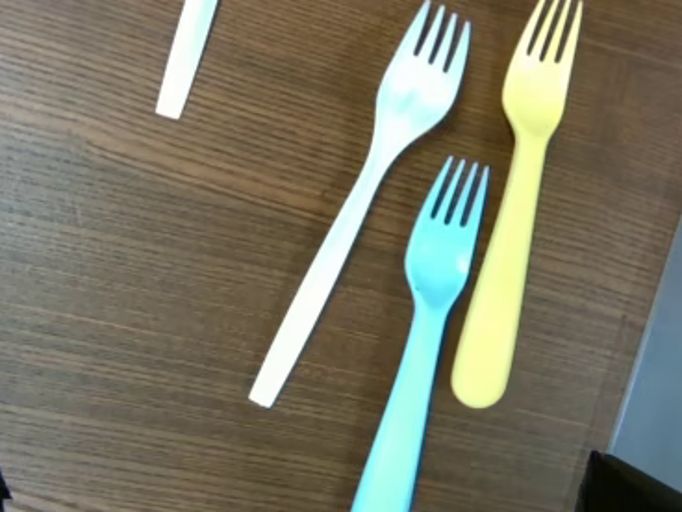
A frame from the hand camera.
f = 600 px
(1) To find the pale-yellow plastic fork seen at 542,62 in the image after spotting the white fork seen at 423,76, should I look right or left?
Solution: Right
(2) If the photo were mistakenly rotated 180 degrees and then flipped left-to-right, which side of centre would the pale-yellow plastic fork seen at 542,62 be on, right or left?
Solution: Right
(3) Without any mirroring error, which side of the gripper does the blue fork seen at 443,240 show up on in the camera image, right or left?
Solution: Right
